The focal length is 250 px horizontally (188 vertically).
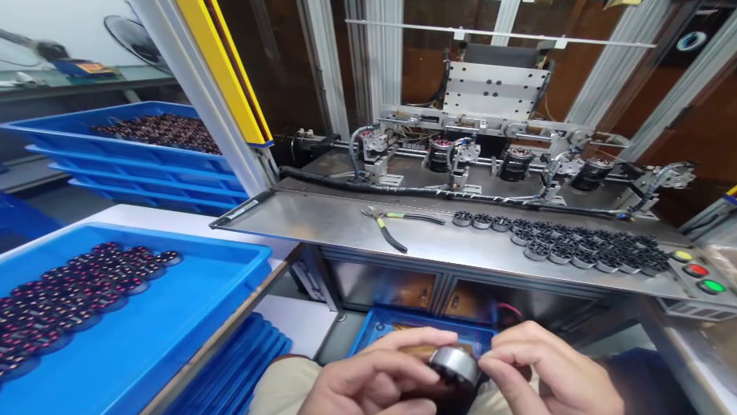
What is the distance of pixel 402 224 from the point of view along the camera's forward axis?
0.453 meters

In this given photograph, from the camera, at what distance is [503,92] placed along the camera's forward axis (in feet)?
2.012

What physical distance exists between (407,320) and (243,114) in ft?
3.437

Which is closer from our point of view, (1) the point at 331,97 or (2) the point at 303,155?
(2) the point at 303,155

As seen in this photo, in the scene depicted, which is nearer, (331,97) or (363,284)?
(331,97)

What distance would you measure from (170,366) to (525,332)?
45.2cm

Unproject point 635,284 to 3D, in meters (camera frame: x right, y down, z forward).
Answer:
(0.420, 0.163, 0.302)

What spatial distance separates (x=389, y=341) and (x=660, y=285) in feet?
1.474

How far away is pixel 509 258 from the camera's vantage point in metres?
0.353

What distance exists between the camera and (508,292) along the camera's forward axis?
3.128ft

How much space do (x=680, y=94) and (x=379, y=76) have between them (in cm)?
101.7

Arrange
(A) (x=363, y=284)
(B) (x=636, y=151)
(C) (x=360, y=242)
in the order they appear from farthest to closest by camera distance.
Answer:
(A) (x=363, y=284) → (B) (x=636, y=151) → (C) (x=360, y=242)

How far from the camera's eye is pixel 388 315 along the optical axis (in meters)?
1.038

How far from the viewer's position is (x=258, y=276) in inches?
19.77

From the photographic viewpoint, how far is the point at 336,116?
2.879 ft

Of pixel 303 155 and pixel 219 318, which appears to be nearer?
pixel 219 318

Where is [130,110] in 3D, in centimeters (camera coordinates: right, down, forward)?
(-73.2, -40.6, 101.7)

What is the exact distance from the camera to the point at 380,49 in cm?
102.6

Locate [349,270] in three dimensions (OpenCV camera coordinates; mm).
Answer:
(-62, 333, 1020)

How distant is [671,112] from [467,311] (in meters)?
1.252

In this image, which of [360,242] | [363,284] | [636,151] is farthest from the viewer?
[363,284]

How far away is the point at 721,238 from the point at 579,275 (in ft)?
1.016

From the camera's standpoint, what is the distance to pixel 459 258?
0.360 meters
